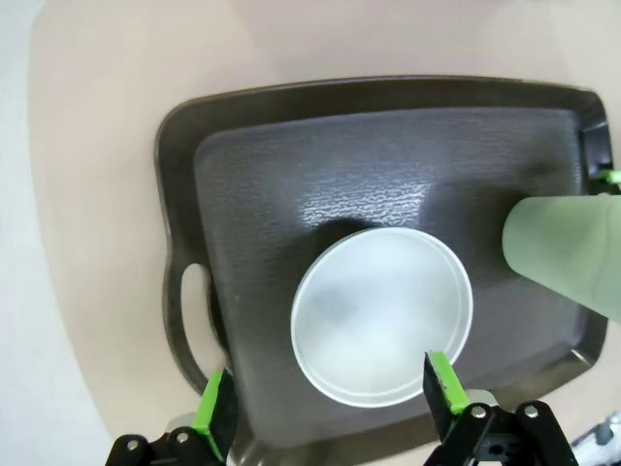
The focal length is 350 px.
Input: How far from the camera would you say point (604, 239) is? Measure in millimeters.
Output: It's roughly 156 millimeters from the lens.
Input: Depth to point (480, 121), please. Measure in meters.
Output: Around 0.260 meters.
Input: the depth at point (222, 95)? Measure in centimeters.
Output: Roughly 21.1 centimeters from the viewpoint.
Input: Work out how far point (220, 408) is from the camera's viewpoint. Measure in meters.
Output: Point (220, 408) sits about 0.110 meters away.
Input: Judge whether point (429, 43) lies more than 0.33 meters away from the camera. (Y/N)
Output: N
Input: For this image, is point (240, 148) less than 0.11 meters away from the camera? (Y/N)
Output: N
